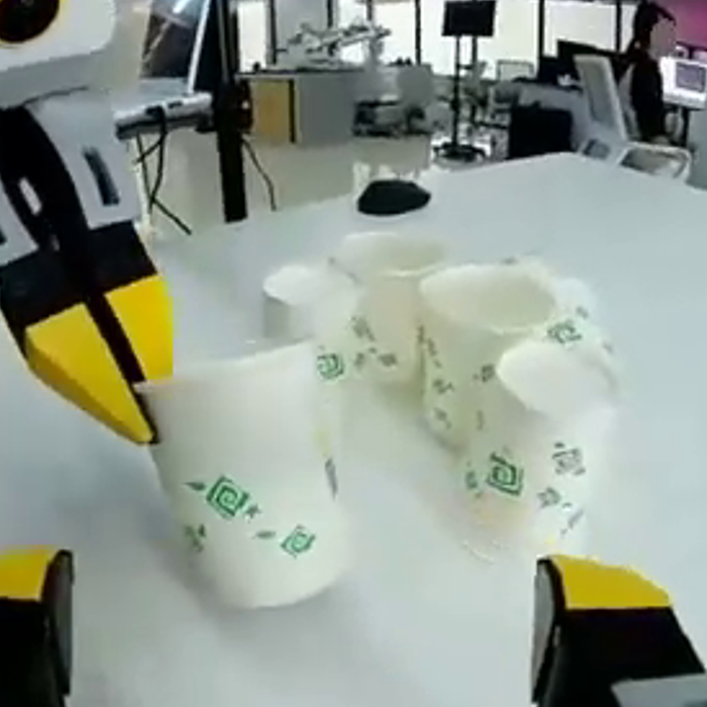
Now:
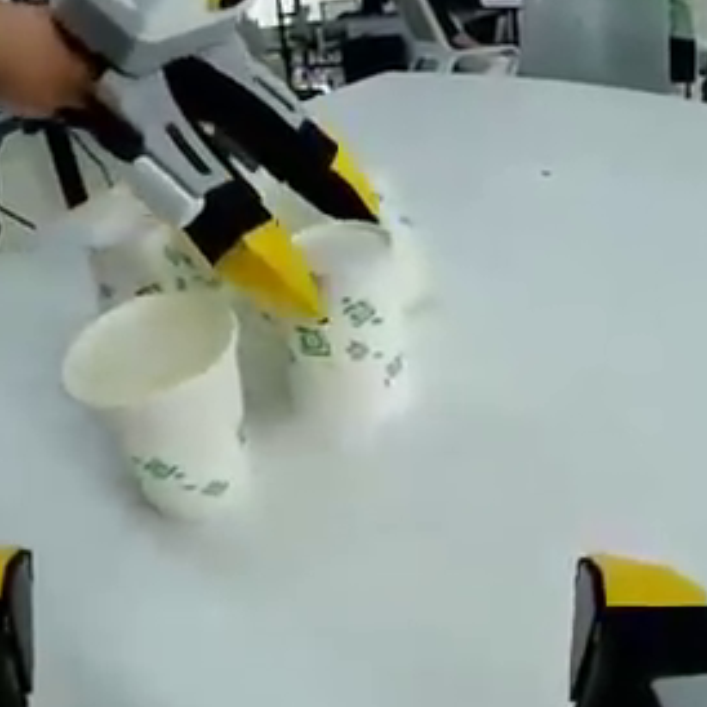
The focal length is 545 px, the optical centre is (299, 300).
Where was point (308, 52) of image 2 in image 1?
[476, 109]
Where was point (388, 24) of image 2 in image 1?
[561, 98]
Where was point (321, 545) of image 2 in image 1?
[447, 687]
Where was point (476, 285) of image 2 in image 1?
[646, 422]
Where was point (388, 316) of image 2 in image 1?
[584, 459]
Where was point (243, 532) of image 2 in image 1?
[367, 653]
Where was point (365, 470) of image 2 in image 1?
[508, 613]
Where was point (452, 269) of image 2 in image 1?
[625, 398]
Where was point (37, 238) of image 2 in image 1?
[191, 245]
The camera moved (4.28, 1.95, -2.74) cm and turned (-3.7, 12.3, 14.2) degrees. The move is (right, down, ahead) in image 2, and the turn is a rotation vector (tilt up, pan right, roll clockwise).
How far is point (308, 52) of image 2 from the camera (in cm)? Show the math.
Same point in image 1: (476, 109)
Lens distortion: too large to triangulate
Depth by eye ~ 498.3 cm
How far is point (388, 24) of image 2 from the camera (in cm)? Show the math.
Same point in image 1: (561, 98)
Lens distortion: too large to triangulate
Depth by eye ~ 381.8 cm
